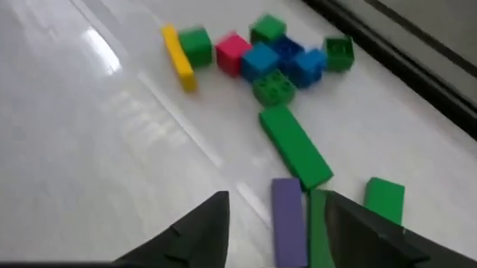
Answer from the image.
Q: If the long green block at pixel 304,162 were pulled directly toward the green square brick at pixel 194,39, would it move to the right or left in the image?
A: Left
Q: Sweeping the long green block at pixel 304,162 away from the red cube at pixel 231,47 means moving it which way in the image, left or right?
A: Right
